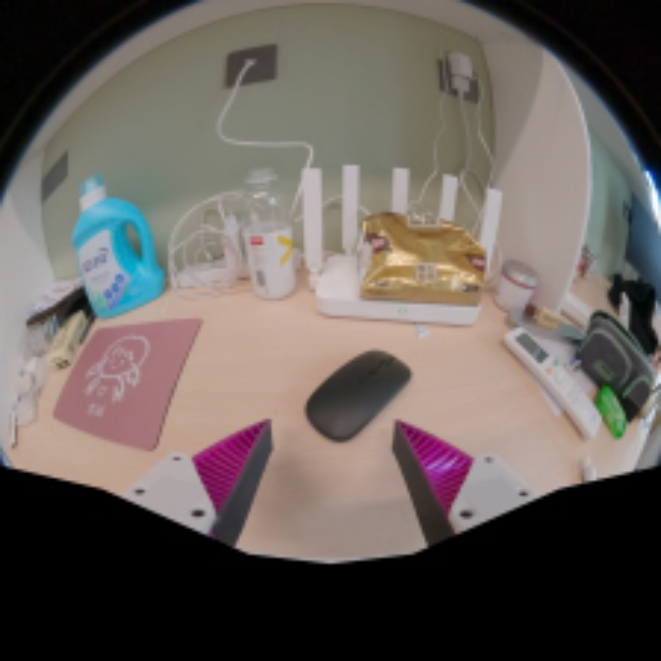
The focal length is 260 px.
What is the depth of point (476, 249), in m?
0.257
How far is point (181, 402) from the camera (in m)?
0.231
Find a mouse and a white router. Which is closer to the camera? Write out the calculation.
Mouse: pixel (358, 390), depth: about 22.1 cm
White router: pixel (334, 281), depth: about 34.6 cm
Compare the depths: 22.1 < 34.6
Answer: mouse
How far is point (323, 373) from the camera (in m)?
0.266
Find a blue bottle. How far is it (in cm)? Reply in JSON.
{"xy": [119, 281], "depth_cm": 33.1}
